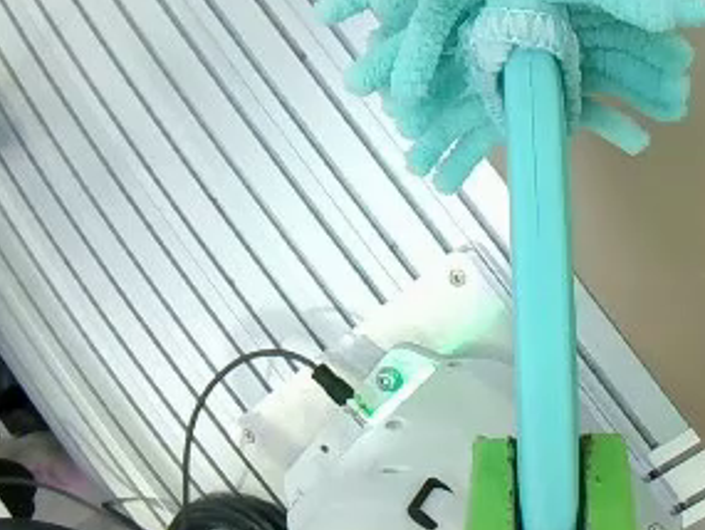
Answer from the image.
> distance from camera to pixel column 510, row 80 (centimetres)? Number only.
14.2
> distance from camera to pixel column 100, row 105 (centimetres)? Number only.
68.2
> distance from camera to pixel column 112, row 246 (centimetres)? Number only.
71.3
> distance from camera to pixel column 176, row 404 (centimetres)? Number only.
73.2
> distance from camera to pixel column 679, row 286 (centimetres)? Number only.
37.7
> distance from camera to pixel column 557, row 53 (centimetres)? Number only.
14.1
